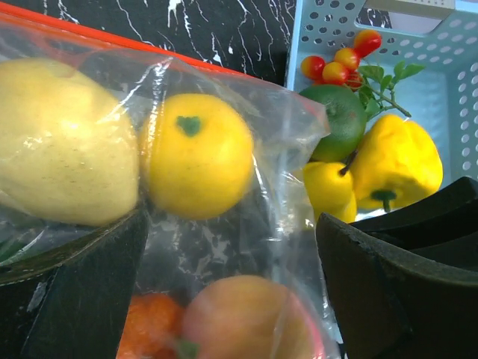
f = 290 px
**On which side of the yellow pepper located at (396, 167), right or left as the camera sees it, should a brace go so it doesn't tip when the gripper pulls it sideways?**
left

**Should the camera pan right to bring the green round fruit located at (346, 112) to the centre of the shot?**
yes

